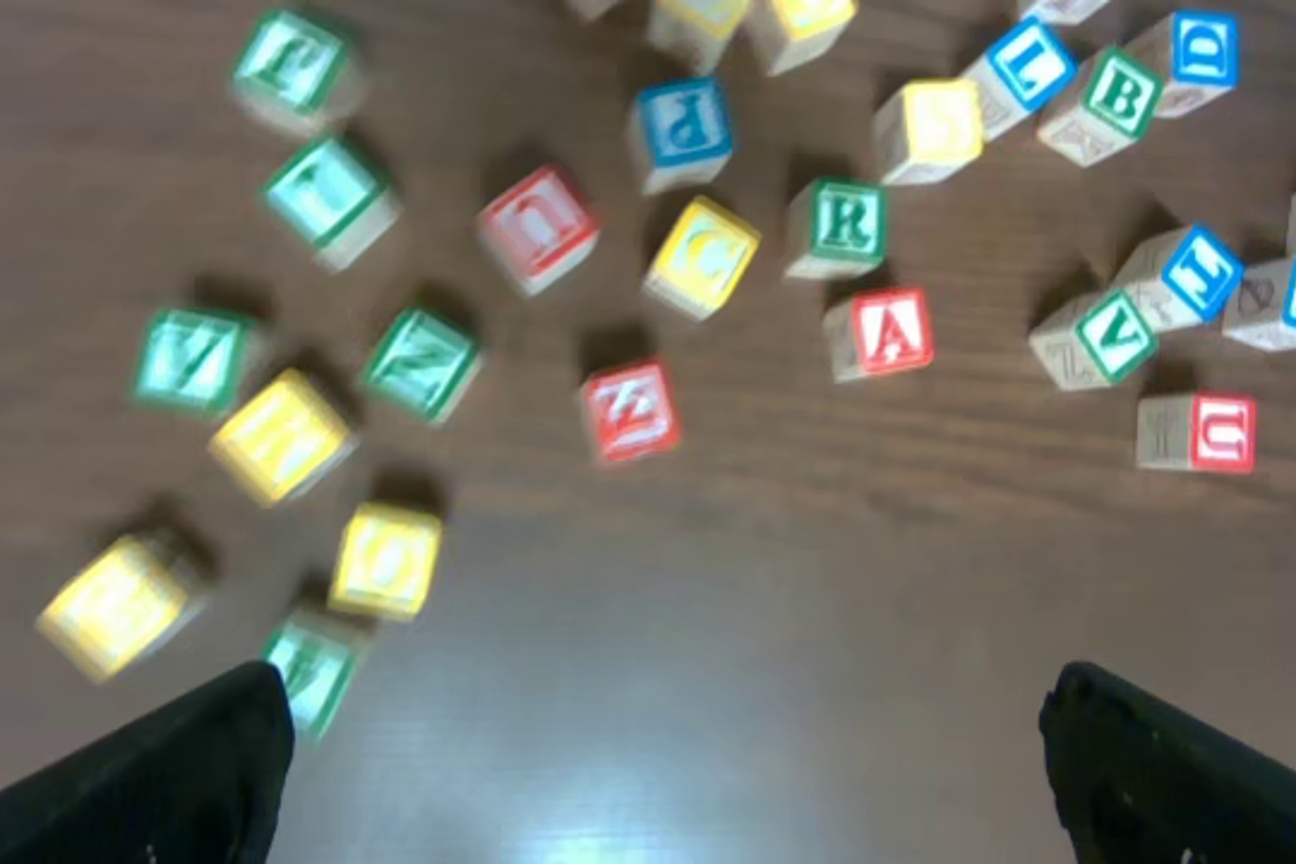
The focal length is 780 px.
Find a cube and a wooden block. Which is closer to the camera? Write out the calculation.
Cube: at (279, 445), depth ≈ 26.1 cm
Wooden block: at (1287, 310), depth ≈ 32.3 cm
Depths: 26.1 < 32.3
Closer: cube
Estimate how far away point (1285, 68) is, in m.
0.36
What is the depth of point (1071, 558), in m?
0.34
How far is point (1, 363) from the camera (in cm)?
27.5
